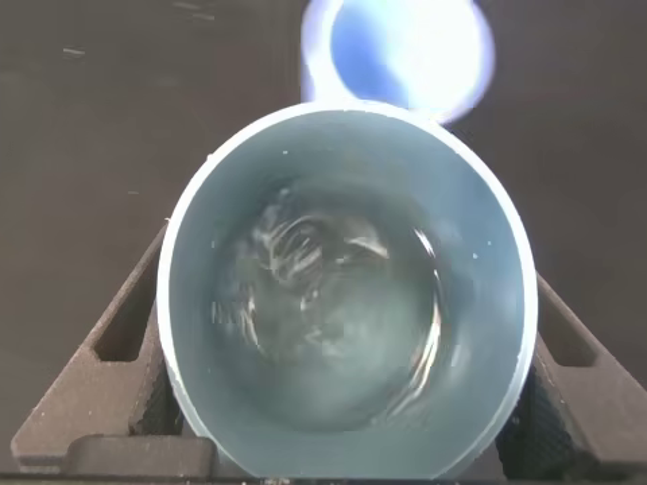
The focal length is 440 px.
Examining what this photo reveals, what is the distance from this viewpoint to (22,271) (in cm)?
26.2

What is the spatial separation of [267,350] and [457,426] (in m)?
0.054

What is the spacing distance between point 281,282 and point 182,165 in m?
0.191

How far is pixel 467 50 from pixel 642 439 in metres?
0.190

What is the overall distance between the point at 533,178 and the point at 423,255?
23.6 centimetres

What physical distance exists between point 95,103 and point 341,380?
26.2cm

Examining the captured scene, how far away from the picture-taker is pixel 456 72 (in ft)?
0.724

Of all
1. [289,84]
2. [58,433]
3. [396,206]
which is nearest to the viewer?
[58,433]

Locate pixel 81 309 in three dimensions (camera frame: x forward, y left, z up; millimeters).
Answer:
(263, 151, -42)

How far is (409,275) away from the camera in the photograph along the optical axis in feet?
0.407

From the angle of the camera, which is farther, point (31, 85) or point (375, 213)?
point (31, 85)

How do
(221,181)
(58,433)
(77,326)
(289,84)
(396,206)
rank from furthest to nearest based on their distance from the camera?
(289,84)
(77,326)
(396,206)
(221,181)
(58,433)

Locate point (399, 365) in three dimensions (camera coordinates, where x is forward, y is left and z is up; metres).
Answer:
(0.120, -0.021, -0.034)

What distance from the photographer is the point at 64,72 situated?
0.283m

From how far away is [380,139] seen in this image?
0.316 ft

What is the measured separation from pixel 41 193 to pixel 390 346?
25.6 centimetres

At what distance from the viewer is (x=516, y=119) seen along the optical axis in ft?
1.064

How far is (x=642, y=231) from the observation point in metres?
0.323

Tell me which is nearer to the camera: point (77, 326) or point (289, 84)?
point (77, 326)

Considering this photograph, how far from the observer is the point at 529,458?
3.39 inches

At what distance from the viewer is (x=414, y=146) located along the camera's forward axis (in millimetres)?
95

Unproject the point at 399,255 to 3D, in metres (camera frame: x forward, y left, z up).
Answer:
(0.125, -0.021, -0.004)

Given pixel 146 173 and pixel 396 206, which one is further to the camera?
pixel 146 173
